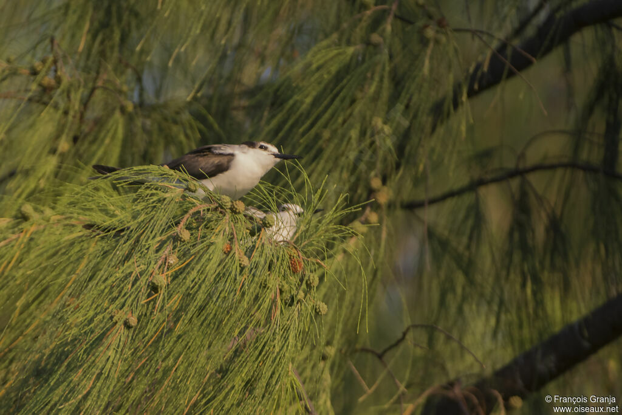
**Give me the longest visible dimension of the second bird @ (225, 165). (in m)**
It measures roughly 0.320m.

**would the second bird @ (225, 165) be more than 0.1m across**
No

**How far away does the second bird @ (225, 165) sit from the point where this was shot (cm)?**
It's about 144.9cm away.

